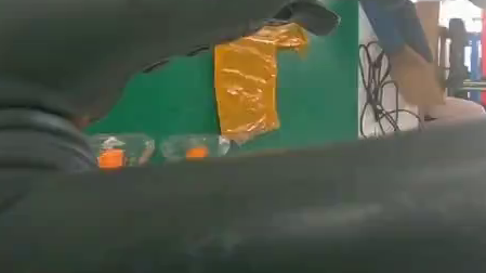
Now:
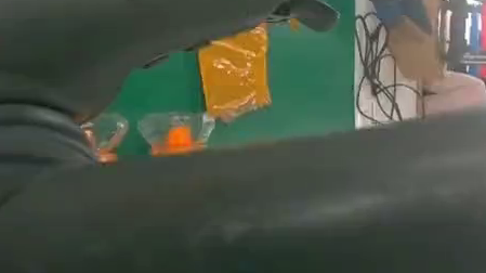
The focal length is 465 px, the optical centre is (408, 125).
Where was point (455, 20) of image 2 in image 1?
[454, 48]
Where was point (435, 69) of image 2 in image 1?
[436, 95]
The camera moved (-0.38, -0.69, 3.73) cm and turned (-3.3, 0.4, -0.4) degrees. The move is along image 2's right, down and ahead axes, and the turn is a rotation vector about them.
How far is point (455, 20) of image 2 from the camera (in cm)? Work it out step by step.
In image 1: (454, 48)
Lens distortion: small
Corrected for the turn = (454, 48) rotated by (3.3, -0.4, 0.4) degrees = (452, 21)
Parallax in x = 452 - 455 = -3 px, too small to triangulate
Depth by eye ≈ 125.6 cm
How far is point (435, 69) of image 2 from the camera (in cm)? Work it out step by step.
In image 1: (436, 95)
Lens distortion: small
Corrected for the turn = (436, 95) rotated by (3.3, -0.4, 0.4) degrees = (433, 68)
Parallax in x = 433 - 435 = -2 px, too small to triangulate
Depth by eye ≈ 128.6 cm
